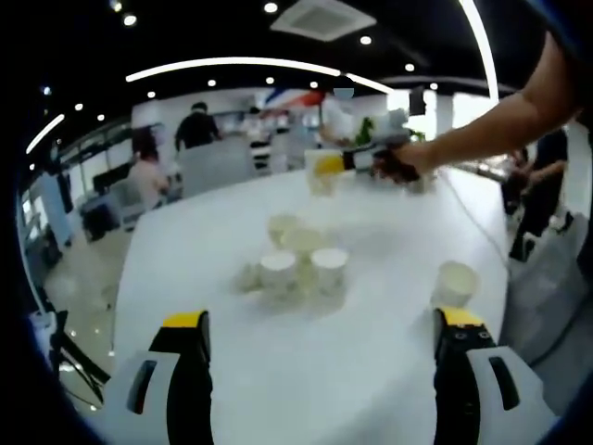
(1) What's the spatial distance between the lone cup at (456,283) and the spot at pixel (274,353) in m? Tell me briefly.
Solution: approx 0.26 metres
(2) Tell which is farther away: the lone cup at (456,283) or the spot at pixel (233,269). Tell me briefly.
Solution: The spot at pixel (233,269).
(3) How far off is the spot at pixel (205,96) from the spot at pixel (440,112) in m? Tell me briefly.
Solution: Just about 6.05 metres.
(4) How far away from the viewer does the spot at pixel (274,353) sit in m? Tell me briefly.
Solution: Approximately 0.22 metres.
(5) What's the camera depth reading for the spot at pixel (385,163) in m? Tell me briefly.
Solution: It's about 0.33 metres away.
(6) What depth would a depth sensor at the camera report for the spot at pixel (205,96) in m? Tell me briefly.
Solution: 3.42 metres or so.
